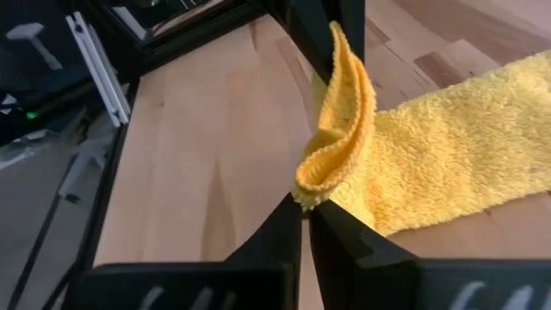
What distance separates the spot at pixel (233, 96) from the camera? about 305 millimetres
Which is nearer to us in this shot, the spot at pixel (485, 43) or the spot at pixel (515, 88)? the spot at pixel (515, 88)
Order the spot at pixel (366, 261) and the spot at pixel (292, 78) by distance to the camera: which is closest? the spot at pixel (366, 261)
